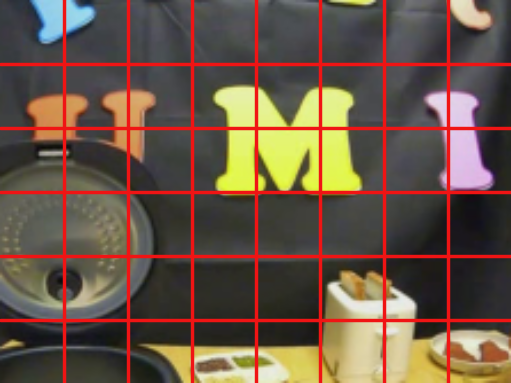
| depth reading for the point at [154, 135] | 35.5 in |
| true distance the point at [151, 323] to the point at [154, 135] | 18.6 in |
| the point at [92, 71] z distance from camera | 35.4 in |
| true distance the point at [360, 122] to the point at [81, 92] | 25.6 in |
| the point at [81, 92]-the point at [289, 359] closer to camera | the point at [289, 359] |
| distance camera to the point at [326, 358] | 26.9 in |
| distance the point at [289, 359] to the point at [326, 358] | 2.8 in |
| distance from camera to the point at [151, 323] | 33.6 in |
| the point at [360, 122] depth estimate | 37.4 in |
